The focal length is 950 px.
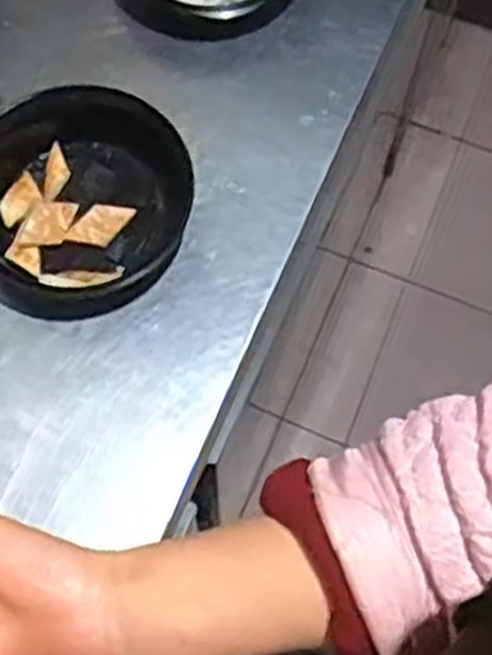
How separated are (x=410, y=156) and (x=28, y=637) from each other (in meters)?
1.474

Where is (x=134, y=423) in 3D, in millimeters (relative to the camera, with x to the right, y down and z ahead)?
(-82, 69, 701)

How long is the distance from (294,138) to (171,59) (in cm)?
13.3

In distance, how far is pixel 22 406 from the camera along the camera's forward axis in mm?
694

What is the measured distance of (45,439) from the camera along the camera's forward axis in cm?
68.8

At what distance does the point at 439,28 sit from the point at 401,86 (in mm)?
149

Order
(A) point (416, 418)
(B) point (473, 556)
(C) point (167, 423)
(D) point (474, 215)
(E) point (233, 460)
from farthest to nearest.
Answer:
(D) point (474, 215), (E) point (233, 460), (C) point (167, 423), (A) point (416, 418), (B) point (473, 556)

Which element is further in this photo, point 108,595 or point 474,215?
point 474,215

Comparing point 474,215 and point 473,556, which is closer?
point 473,556

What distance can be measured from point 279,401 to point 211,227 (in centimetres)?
87.5

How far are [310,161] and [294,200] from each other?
0.040 meters

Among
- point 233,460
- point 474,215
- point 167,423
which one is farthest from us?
point 474,215

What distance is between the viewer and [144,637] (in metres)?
0.432

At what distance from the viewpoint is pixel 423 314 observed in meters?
1.731

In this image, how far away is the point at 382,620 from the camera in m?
0.412

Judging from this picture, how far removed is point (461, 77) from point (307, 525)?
160.4 centimetres

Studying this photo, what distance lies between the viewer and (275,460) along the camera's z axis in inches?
61.55

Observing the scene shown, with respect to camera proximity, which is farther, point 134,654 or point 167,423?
point 167,423

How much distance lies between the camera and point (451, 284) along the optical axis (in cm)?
173.5

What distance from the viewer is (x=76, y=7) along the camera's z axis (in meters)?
0.817

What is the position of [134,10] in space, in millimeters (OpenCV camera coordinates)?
(-99, -279, 818)

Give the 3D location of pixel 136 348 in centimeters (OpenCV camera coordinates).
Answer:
(-8.1, 1.5, 70.9)

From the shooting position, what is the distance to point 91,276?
27.22 inches
